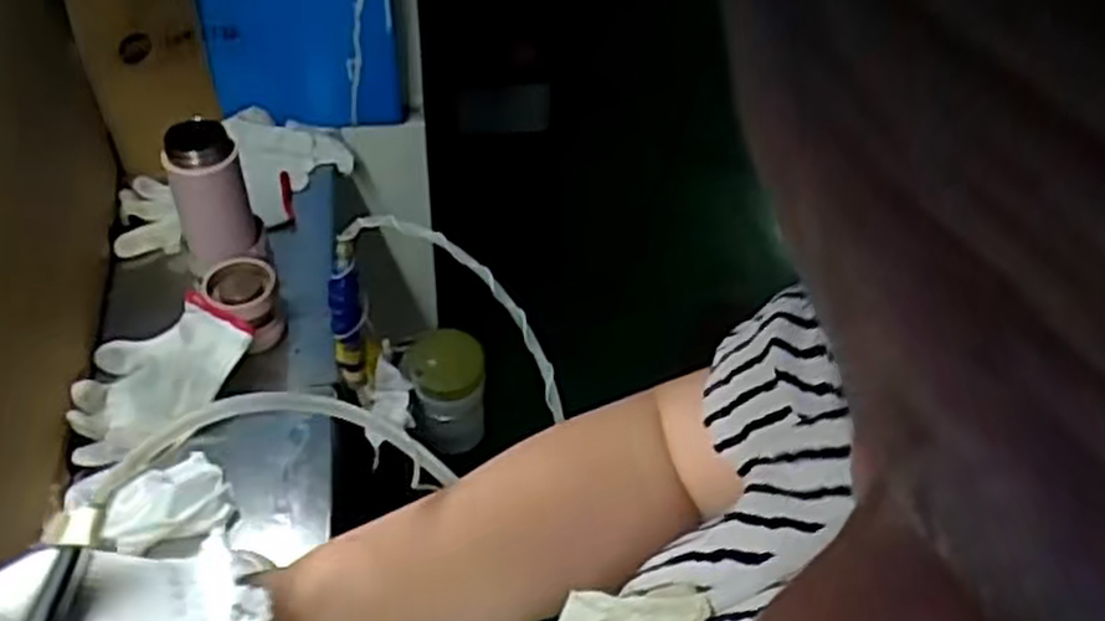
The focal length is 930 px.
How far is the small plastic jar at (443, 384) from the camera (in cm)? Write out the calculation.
Edges: (444, 328), (444, 454)
Real size ≈ 13.1 cm
Size in pixels = 454 − 328 = 126 px
Distance = focal length × real size ÷ size in pixels = 930 × 13.1 ÷ 126 = 96.7 cm
